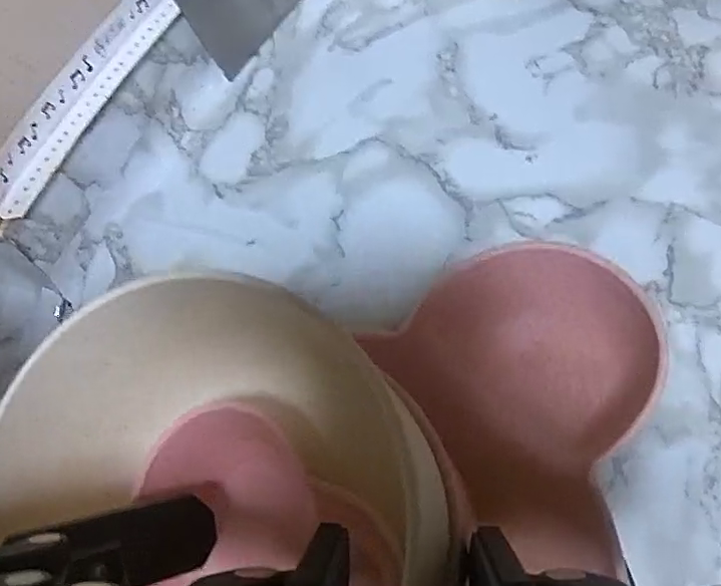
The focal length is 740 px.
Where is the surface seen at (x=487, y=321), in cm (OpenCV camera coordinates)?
(3.7, 0.8, 21.6)

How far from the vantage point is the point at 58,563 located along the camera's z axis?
0.362 feet

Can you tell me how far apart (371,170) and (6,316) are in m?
0.21

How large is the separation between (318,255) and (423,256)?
0.05m

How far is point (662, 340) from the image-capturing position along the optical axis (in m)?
0.19

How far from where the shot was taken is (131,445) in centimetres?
16.7

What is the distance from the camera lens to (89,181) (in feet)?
1.18

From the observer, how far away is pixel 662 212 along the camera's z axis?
277 millimetres

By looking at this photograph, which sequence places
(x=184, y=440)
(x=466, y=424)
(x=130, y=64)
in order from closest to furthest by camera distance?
(x=184, y=440), (x=466, y=424), (x=130, y=64)

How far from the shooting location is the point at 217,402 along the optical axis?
169 millimetres

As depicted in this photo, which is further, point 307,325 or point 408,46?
point 408,46

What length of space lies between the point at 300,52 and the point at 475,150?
0.448 ft

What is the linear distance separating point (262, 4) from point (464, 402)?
11.67 inches

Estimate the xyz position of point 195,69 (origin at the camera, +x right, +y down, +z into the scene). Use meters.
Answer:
(-0.093, -0.126, 0.401)

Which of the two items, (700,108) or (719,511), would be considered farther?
(700,108)

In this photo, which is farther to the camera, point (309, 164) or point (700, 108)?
point (309, 164)

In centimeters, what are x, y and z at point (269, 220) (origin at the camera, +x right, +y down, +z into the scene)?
(-4.2, -3.4, 34.2)

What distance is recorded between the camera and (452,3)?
0.39m

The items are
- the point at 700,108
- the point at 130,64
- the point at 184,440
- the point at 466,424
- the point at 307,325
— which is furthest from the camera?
the point at 130,64

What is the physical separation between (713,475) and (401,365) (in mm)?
110

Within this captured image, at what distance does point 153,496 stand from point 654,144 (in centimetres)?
24.1

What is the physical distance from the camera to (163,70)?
382 millimetres

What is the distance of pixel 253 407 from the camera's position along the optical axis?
0.17 meters
